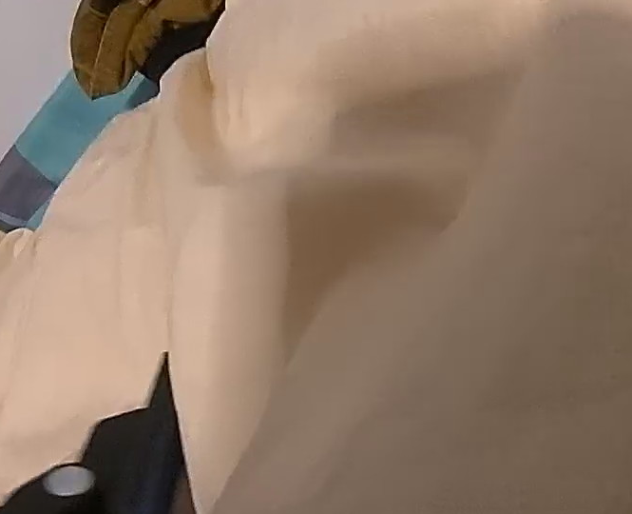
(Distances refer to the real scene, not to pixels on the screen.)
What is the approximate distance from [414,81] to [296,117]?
0.03 meters

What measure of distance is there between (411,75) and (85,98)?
37.9cm

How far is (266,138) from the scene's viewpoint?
12.9 centimetres

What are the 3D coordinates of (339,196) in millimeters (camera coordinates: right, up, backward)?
(4, 11, -106)

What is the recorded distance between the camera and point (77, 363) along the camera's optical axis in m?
0.15

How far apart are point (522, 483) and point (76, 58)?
32.6 centimetres

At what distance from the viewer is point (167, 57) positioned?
0.961 ft

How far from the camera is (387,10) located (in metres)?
0.11

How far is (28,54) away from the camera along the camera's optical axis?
16.19 inches

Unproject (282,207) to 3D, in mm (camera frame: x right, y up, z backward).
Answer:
(-6, 9, -107)

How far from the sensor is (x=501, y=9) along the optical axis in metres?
0.10

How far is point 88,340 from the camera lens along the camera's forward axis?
0.488ft

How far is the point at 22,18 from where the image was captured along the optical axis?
38.7cm

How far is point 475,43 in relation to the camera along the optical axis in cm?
10.5

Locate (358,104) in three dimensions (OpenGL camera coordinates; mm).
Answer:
(9, 31, -117)
